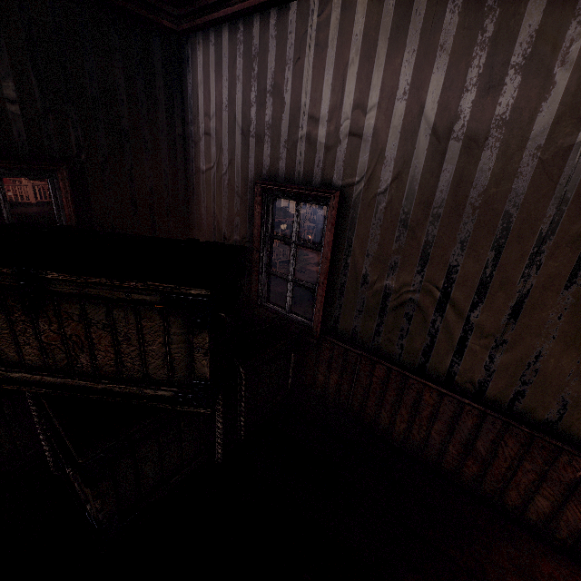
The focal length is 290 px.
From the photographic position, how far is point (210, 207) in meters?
3.85

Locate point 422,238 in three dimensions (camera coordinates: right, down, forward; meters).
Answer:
(1.04, -0.41, 2.29)

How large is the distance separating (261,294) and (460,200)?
2.32 meters

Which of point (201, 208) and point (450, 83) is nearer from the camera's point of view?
point (450, 83)

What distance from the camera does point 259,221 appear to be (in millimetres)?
3254

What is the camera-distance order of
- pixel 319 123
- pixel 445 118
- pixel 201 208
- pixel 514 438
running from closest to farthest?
pixel 445 118 < pixel 514 438 < pixel 319 123 < pixel 201 208

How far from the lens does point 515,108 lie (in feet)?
5.82

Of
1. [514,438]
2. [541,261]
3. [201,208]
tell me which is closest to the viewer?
[541,261]

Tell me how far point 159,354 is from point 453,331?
7.14ft

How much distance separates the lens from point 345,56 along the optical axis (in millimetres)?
2316

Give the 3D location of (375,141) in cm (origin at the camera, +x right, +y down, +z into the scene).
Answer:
(68, -120, 233)

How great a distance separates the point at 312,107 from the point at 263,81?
67 centimetres

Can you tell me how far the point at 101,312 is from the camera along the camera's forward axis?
1.71m

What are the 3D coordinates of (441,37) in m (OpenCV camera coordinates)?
(0.99, -1.66, 1.91)

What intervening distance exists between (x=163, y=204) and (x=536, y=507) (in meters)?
4.81

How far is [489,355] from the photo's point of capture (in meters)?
2.20

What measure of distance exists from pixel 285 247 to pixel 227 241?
22374 mm

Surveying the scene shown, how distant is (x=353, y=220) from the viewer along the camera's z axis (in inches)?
103

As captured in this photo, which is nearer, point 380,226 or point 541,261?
point 541,261

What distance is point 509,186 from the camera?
6.17 feet

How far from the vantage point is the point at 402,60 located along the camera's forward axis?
2080 mm

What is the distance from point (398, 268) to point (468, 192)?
0.74 metres

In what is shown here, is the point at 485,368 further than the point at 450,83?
Yes
